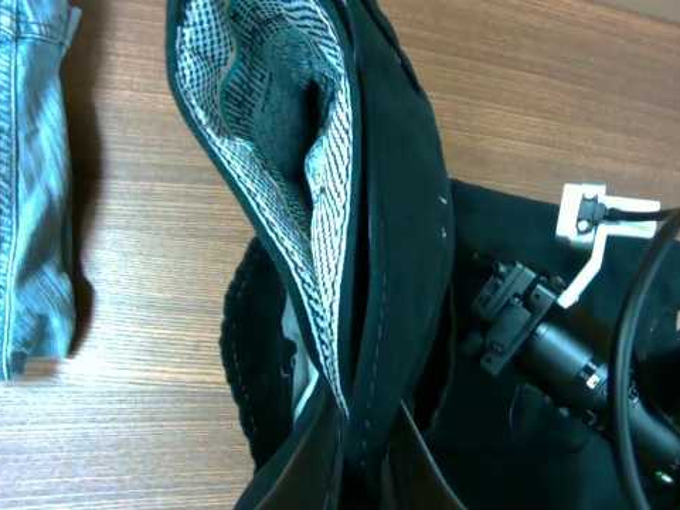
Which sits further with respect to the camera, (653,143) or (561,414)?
(653,143)

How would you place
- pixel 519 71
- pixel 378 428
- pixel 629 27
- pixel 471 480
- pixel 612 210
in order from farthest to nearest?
1. pixel 629 27
2. pixel 519 71
3. pixel 471 480
4. pixel 612 210
5. pixel 378 428

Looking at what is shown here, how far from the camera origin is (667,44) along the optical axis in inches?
17.49

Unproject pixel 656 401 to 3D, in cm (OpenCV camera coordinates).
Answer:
(15.1, 7.0, 20.8)

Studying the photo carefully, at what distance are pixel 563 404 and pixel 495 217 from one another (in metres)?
0.160

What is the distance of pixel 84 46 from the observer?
34.1 cm

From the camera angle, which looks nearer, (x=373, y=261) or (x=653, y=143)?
(x=373, y=261)

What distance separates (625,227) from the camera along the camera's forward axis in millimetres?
252

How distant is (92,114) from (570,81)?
401 millimetres

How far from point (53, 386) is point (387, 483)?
0.300 metres

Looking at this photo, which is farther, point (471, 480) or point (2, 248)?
point (471, 480)

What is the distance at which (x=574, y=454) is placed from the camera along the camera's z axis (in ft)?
1.104

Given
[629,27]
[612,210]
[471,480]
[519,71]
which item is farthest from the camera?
[629,27]

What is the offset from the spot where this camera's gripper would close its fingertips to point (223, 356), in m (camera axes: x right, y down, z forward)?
(-0.081, 0.033, 0.213)

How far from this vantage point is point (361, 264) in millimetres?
81

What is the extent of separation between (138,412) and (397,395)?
0.269 meters

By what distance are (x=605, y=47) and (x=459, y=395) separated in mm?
363

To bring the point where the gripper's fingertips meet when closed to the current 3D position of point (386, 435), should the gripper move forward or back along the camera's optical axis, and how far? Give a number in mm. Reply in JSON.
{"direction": "back", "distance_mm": 20}

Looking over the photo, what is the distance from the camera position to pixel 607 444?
1.120 feet

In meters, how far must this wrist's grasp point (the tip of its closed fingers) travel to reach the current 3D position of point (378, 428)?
0.020

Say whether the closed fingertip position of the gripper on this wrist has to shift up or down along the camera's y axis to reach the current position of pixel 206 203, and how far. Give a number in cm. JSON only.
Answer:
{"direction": "up", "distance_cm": 7.1}

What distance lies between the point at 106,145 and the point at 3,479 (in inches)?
8.55

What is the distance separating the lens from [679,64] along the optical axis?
1.450 feet

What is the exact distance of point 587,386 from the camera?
0.797 ft

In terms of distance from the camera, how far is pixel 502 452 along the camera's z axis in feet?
1.078

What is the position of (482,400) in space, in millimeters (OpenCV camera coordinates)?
(105, 107, 332)

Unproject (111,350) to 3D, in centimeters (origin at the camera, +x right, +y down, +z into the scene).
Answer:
(-14.6, 6.1, 30.3)
